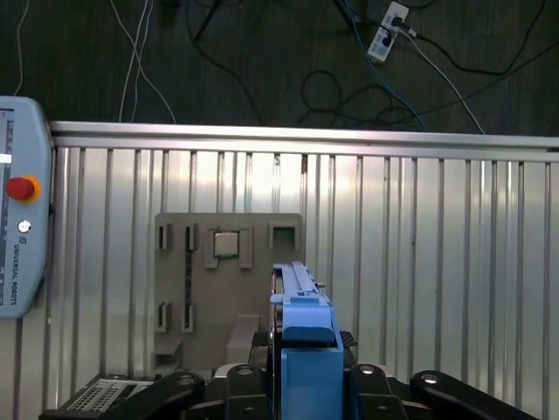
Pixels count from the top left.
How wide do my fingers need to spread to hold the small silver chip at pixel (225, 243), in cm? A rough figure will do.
I'd put it at 3 centimeters.
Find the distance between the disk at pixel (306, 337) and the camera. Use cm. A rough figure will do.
Roughly 12 centimeters from the viewpoint.
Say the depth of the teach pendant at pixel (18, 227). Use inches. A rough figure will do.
The depth is 18 inches.
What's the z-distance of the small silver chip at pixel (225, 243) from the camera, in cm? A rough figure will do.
Roughly 48 centimeters.
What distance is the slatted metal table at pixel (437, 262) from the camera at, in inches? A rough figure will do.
20 inches, roughly.
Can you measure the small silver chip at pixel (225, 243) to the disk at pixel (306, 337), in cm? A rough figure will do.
Looks like 37 centimeters.
